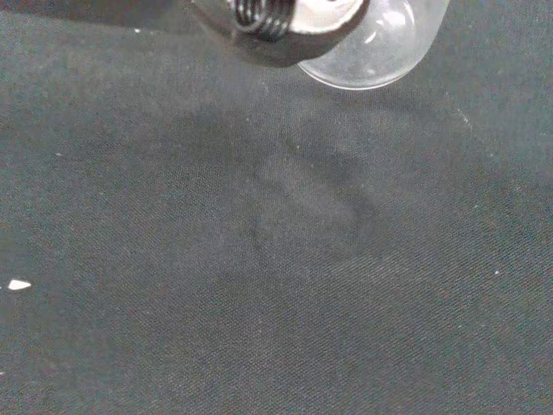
### what is distance between the surface at (209, 142) and the small white fleck at pixel (17, 284)
Measure in m. Leave out the unit.
0.076

### What is the Euclidean distance between the surface at (404, 307) and the surface at (391, 373)? Measure in m. Leave out the unit.
0.021

### Guess how far the surface at (126, 402) is from the lens. Measure in m. Leave out the unit.
0.152

### How far from the camera would you say the woven black cloth at pixel (276, 328) is? Measure in m. Leave out the unit.
0.162

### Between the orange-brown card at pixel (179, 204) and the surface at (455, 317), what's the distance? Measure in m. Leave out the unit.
no orange-brown card in view

